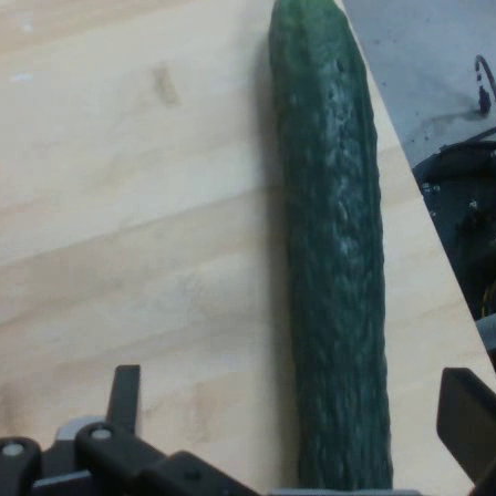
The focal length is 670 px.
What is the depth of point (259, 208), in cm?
29.2
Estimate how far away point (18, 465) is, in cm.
11.4
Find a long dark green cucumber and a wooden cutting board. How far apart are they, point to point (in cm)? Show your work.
Long dark green cucumber: pixel (321, 91), depth ≈ 26.8 cm
Wooden cutting board: pixel (80, 146), depth ≈ 29.4 cm
Gap in the image plane ≈ 10.1 cm
Depth gap = 29.4 − 26.8 = 2.6 cm
Straight-line distance = √(gap in the image plane² + depth gap²) = √(10.1² + 2.6²) = 10.4 cm
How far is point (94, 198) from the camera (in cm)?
28.9
